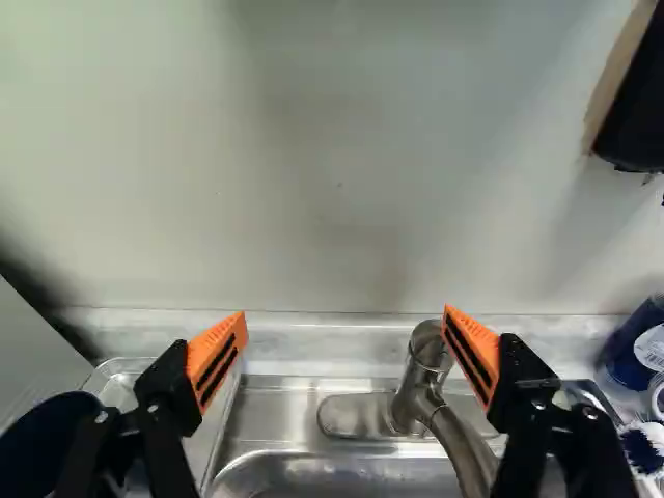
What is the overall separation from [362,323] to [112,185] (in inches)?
13.93

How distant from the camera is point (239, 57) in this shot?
0.202 meters

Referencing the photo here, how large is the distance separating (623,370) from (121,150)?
708 mm

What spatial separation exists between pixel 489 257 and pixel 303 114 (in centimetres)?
27.7

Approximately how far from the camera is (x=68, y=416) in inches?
8.77

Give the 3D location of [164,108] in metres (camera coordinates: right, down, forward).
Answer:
(-0.162, -0.137, 0.225)

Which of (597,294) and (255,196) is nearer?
(255,196)

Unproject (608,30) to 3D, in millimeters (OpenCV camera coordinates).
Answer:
(212, -181, 182)

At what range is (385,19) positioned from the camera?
0.186 meters

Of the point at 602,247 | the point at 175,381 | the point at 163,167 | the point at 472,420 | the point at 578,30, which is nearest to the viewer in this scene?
the point at 175,381

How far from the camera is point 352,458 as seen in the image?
0.326m

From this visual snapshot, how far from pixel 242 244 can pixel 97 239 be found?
0.189m

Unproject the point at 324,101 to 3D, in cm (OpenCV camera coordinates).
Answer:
(-1.6, -13.9, 22.0)

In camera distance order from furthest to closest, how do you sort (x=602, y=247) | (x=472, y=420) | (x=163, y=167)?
(x=472, y=420), (x=602, y=247), (x=163, y=167)

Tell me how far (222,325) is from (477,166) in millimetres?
269

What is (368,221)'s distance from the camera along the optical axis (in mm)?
292

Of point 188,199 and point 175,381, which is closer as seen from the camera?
point 175,381

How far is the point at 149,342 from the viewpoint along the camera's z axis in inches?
15.53

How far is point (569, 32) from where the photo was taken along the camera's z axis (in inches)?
7.30

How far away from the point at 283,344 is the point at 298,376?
0.060m

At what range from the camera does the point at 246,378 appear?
40.3 cm

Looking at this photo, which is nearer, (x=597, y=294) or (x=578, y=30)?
(x=578, y=30)

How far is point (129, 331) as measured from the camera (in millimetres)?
382
